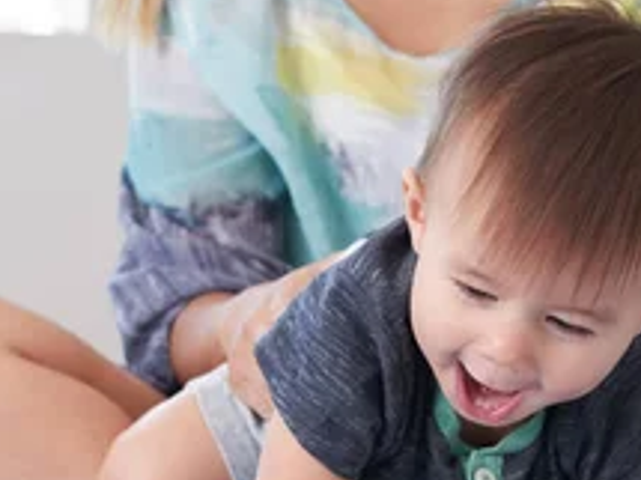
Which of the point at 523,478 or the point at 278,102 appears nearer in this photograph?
the point at 523,478

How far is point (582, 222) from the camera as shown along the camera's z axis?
3.10 ft

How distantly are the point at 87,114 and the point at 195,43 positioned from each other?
64.1 inches

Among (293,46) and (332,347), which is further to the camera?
(293,46)

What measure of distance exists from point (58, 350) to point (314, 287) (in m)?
0.32

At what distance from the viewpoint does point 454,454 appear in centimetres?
106

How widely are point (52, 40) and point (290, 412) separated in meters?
2.09

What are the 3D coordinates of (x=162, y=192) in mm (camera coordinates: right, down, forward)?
(-118, -36, 1497)

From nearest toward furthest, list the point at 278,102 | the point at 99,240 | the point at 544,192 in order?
the point at 544,192
the point at 278,102
the point at 99,240

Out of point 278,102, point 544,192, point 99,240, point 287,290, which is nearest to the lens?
point 544,192

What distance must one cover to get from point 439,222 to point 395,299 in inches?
2.6

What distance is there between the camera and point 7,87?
9.89ft

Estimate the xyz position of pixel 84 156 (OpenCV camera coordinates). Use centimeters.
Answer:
(-36, -13, 310)

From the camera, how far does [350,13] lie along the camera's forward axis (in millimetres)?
1470

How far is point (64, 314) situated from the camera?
309 centimetres

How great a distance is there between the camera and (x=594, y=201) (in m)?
0.95

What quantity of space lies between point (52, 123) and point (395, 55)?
5.53ft

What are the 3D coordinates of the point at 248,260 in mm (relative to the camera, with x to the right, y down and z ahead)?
(-53, 16, 1473)

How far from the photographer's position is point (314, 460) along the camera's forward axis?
1.04 metres

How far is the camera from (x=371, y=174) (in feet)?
4.70

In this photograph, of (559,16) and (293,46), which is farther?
(293,46)

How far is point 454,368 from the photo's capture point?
3.28 feet

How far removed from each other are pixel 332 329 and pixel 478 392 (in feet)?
0.31
